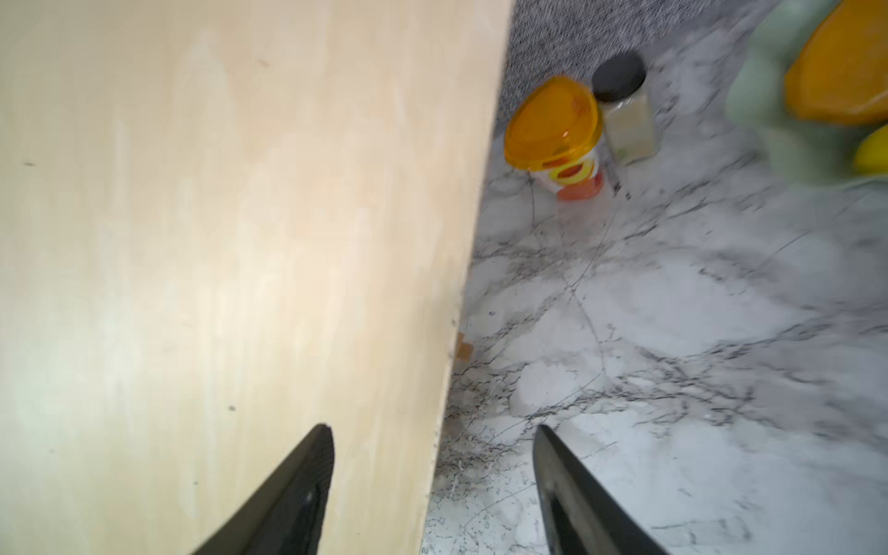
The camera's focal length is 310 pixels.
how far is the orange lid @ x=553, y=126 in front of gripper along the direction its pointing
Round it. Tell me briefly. Looks like 11 inches.
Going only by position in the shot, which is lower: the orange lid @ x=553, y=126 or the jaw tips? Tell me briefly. In the shot, the jaw tips appear lower than the orange lid @ x=553, y=126.
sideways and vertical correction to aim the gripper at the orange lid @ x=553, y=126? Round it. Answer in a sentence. Shift 5 inches right and 3 inches up.
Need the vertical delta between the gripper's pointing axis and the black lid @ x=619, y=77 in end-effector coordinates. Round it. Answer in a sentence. Go 4 inches up.
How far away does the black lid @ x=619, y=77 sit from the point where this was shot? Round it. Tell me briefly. 11 inches or so.
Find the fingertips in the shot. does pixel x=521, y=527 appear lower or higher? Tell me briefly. Pixel x=521, y=527 is lower in the shot.
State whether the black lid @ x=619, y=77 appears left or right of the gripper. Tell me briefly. Right, judging by the image.
